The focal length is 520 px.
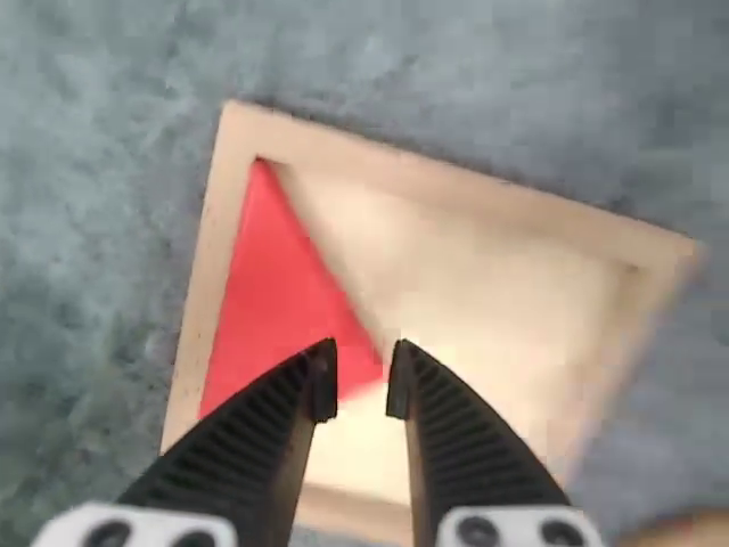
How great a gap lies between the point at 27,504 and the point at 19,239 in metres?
0.098

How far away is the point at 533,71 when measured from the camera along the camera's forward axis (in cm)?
12.2

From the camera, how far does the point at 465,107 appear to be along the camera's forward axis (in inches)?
4.93

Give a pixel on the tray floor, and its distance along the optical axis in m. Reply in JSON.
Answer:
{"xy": [489, 307], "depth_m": 0.140}

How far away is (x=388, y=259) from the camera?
0.137 meters

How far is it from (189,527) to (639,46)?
0.131 m

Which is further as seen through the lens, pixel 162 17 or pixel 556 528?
pixel 162 17

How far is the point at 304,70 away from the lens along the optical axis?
12.4 cm

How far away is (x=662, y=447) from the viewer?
0.527 ft

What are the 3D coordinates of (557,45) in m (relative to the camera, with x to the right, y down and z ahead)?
(0.046, -0.051, 0.119)

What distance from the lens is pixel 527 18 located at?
0.117m

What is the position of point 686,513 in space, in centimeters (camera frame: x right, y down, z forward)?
(10.8, 8.1, 17.0)

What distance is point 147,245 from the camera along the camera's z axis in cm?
14.3

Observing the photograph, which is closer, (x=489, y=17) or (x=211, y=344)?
(x=489, y=17)

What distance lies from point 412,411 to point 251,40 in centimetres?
9.2

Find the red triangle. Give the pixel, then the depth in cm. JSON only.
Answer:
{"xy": [268, 298], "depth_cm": 14.4}

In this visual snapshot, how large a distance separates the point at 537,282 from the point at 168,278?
0.101 m

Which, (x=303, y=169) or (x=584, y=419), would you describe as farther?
(x=584, y=419)

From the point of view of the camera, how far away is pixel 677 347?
147mm
